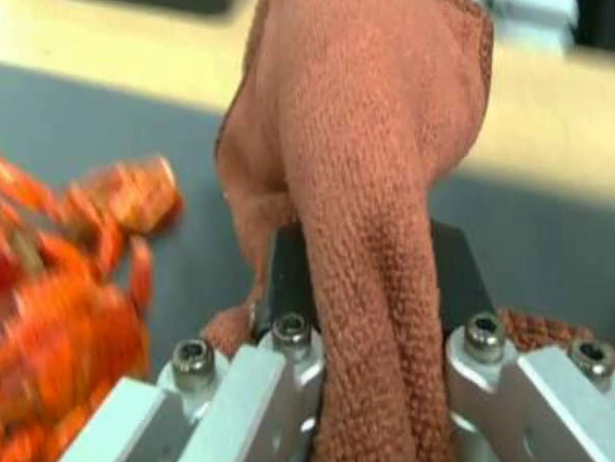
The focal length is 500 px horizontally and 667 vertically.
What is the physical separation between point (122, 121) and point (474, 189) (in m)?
0.243

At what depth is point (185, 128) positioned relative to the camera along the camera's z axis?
1.130 feet

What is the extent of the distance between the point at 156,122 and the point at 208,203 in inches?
3.37

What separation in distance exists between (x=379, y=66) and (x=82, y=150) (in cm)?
25.7

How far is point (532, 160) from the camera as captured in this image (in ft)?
1.229

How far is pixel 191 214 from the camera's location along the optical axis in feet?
0.929

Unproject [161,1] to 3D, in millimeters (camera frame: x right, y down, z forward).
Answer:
(-141, -167, 480)

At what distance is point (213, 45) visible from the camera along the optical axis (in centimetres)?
44.9

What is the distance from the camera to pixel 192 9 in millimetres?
481

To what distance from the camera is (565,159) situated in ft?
1.256

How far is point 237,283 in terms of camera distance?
0.249m

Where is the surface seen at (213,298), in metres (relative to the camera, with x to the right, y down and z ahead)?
(-0.045, 0.024, 0.241)

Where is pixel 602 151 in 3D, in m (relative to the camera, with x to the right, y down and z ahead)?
(0.239, -0.049, 0.398)

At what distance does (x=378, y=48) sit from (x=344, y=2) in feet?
0.045

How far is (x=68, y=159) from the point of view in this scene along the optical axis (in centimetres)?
30.5

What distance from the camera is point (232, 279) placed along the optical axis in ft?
0.823
